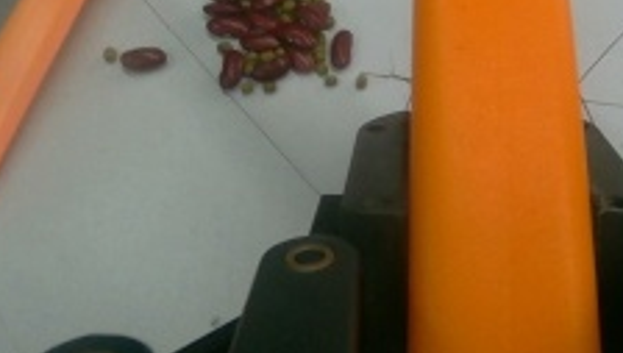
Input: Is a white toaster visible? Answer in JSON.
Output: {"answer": false}
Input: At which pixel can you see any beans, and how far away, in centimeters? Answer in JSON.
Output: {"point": [271, 29], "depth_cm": 22.3}
